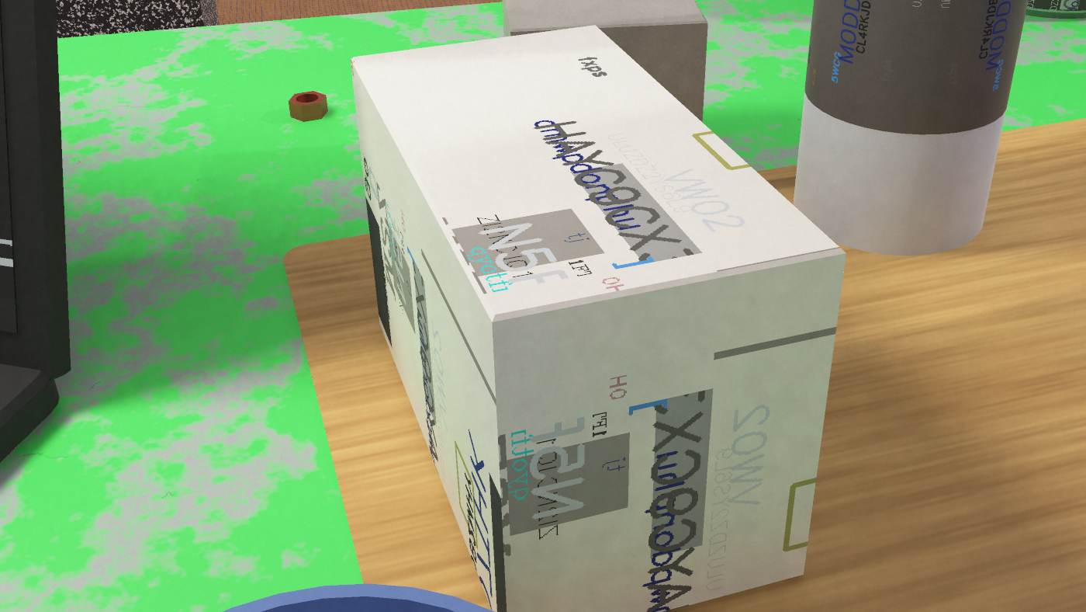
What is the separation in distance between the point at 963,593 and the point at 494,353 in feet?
0.39

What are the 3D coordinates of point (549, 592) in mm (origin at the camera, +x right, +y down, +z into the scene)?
(1, 55, 231)

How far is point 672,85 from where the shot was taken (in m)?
0.38

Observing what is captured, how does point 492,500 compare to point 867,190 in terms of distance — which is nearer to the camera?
point 492,500

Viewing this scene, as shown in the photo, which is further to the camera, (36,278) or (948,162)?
(948,162)

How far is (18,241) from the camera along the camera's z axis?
0.29 meters

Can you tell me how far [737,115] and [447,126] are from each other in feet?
0.73

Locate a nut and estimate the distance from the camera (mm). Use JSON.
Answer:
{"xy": [308, 106], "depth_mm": 458}

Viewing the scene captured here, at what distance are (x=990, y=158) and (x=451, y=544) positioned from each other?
206 millimetres

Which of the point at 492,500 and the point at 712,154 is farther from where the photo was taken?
the point at 712,154

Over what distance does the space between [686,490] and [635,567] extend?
0.064ft

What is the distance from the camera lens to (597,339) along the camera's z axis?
203 millimetres

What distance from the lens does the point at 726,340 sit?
212 mm

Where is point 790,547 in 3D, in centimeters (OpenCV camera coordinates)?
(5.1, 5.0, 24.6)

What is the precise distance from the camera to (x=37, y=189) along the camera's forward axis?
290mm

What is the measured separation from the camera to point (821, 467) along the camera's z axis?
28.3 cm

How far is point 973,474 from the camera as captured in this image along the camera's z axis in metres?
0.28

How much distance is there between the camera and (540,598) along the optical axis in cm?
23.1
